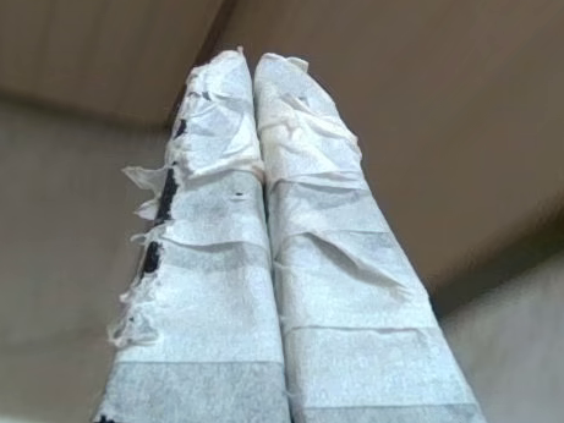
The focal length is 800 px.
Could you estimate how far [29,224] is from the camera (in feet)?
2.760

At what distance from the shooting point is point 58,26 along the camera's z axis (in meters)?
0.738

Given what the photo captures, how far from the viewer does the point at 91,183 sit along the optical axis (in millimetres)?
888

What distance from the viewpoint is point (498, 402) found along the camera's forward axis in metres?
0.967

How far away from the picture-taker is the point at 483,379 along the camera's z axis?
974 mm

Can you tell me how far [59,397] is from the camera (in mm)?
784

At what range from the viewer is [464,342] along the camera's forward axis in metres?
0.991

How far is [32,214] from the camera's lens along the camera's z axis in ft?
2.778

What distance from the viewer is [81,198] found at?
87.5cm
